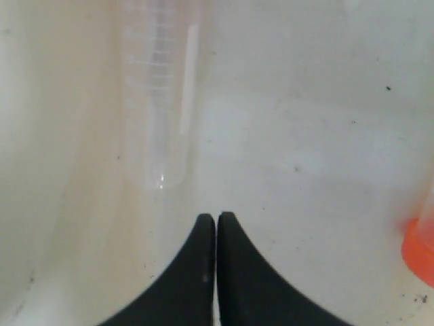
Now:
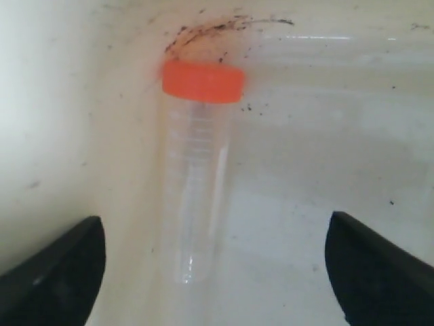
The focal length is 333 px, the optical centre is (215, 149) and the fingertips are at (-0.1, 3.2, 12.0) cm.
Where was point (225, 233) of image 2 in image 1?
[200, 136]
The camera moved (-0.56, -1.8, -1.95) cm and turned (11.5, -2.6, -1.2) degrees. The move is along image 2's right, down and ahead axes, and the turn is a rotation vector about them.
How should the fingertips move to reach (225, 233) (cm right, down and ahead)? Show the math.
Same point in image 1: (200, 136)
Lens distortion: small
Corrected for the turn = (200, 136) rotated by (-11.5, 2.6, 1.2) degrees = (215, 203)
Shift in y = 203 − 233 = -30 px
Pixels from centre = 203 − 149 = 54 px
Depth = (focal length × move down − pixels from centre × move ahead) ÷ shift = (333 × (-1.8) − 54 × (-1.95)) ÷ (-30) = (-599.4 − (-105.3)) ÷ (-30) = -494.1 ÷ (-30) = 16.5 cm
Right of the camera = (x − centre x) × depth ÷ focal length = (225 − 215) × 16.5 ÷ 333 = 0.5 cm
Down from the camera = (y − centre y) × depth ÷ focal length = (233 − 149) × 16.5 ÷ 333 = 4.2 cm
From the fingertips = (right, down, depth) − fingertips = (0.5, 4.2, 16.5) − (-0.1, 3.2, 12.0) = (0.6, 1.0, 4.5) cm
Would the fingertips close on that exact spot? no
